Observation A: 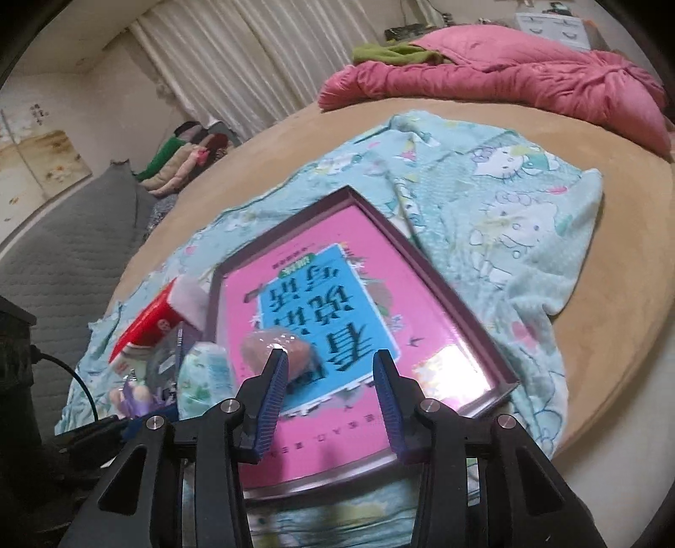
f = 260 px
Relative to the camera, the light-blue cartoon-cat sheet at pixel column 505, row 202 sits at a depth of 21.7 cm.
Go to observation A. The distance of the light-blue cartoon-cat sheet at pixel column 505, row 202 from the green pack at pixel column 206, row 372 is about 29.9 cm.
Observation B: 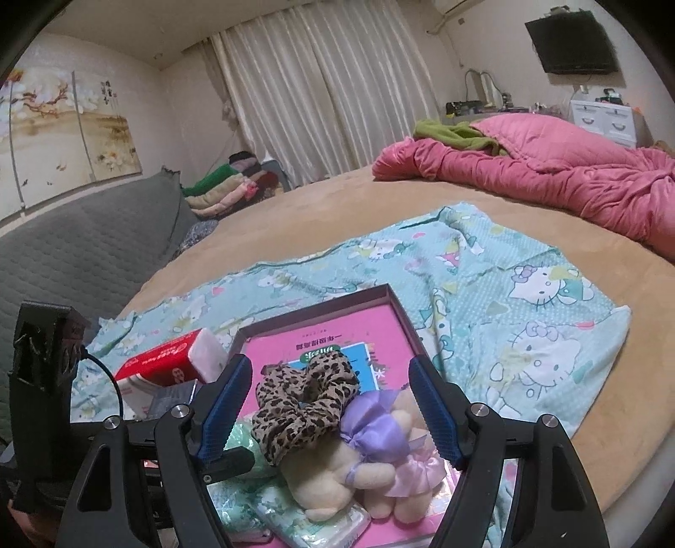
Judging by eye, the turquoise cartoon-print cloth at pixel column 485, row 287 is 29.8 cm from the camera.
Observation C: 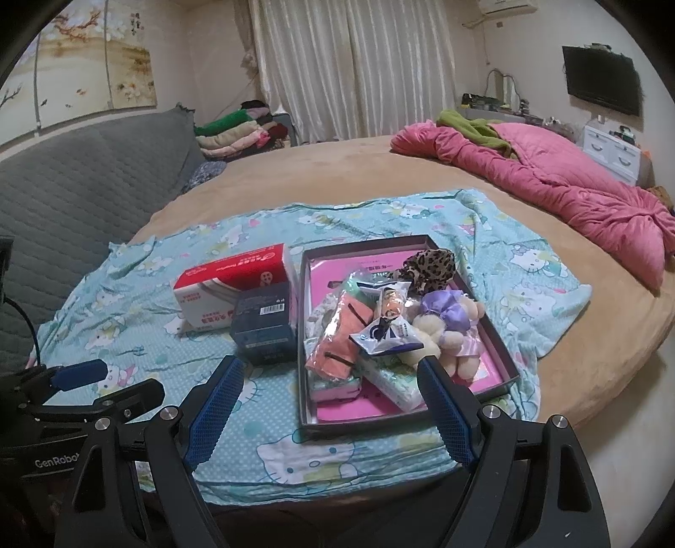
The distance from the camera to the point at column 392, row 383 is 22.7 cm.
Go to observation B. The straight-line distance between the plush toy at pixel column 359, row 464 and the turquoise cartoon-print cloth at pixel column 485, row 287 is 26.8 cm.
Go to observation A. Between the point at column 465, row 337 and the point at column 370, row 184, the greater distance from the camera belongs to the point at column 370, row 184.
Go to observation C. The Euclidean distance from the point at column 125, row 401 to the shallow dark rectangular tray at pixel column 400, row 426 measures 22.6 cm.
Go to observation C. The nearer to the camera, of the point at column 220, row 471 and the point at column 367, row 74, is the point at column 220, row 471.
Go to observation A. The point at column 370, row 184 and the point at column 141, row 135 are 296.1 cm apart.
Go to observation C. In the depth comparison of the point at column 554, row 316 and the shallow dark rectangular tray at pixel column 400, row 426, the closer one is the shallow dark rectangular tray at pixel column 400, row 426.
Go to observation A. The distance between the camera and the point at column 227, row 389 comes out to 13.5 cm.
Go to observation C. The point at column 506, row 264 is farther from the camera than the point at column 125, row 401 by 28.8 cm.
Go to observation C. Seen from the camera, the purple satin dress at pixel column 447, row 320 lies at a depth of 24.9 cm.
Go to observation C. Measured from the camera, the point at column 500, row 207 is 57.9 cm away.
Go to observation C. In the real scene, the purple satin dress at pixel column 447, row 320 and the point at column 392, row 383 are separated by 8.7 cm, point to point.
